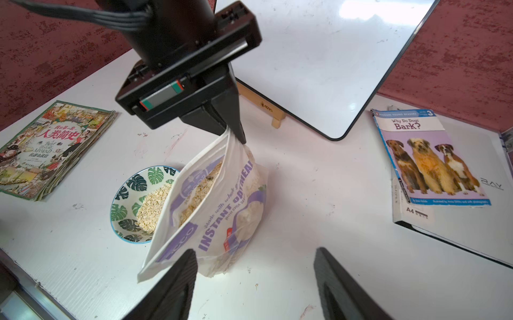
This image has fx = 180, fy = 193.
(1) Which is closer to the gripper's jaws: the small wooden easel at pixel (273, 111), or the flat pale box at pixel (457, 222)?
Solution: The small wooden easel
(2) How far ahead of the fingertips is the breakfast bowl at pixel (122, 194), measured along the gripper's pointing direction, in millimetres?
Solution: Approx. 181 mm
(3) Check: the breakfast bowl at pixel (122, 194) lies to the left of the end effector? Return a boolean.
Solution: True
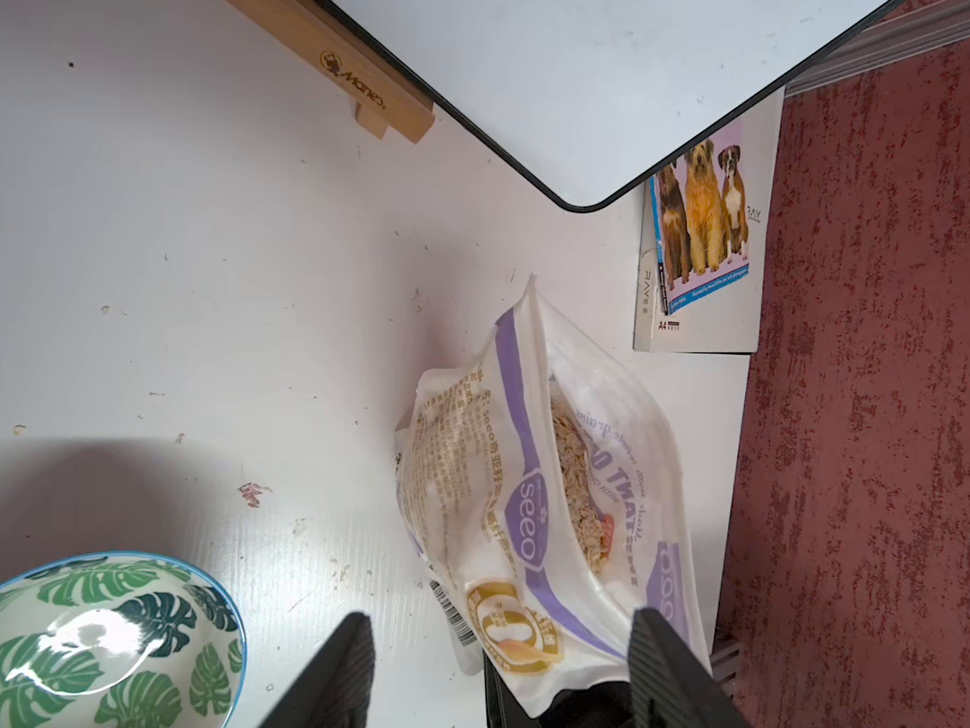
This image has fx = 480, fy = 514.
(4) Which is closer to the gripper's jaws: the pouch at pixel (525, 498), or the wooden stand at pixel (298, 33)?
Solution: The pouch
